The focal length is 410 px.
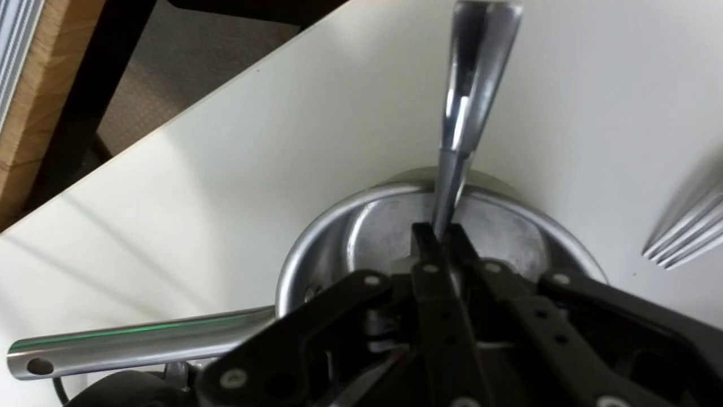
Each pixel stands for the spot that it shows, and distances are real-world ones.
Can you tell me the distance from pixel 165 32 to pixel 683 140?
117.2cm

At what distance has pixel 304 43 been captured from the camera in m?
0.241

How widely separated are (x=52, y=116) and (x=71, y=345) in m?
0.210

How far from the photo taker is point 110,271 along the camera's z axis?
13.45 inches

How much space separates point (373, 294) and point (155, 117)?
124.4 centimetres

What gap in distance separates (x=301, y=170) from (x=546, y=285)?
184 mm

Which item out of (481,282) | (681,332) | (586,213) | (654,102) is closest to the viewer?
(681,332)

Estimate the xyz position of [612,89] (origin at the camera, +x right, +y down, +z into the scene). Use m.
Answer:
(0.128, -0.060, 0.214)

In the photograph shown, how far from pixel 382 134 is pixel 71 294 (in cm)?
31.4

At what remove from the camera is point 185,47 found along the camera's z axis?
3.522ft

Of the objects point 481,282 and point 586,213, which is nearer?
point 481,282

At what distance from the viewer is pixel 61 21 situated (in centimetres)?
27.9

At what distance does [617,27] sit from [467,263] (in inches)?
6.16

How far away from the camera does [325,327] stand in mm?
100

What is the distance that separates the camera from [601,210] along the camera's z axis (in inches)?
9.31

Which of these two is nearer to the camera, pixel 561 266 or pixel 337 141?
pixel 561 266

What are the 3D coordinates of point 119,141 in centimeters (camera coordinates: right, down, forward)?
(-73.5, -19.2, 123.7)

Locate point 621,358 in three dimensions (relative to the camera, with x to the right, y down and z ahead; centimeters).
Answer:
(6.5, 3.9, 10.6)

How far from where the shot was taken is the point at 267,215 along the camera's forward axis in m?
0.288

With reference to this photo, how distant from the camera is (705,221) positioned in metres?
0.221

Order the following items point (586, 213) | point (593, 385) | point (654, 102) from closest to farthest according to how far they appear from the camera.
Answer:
point (593, 385) → point (654, 102) → point (586, 213)

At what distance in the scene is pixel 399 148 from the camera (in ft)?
0.822
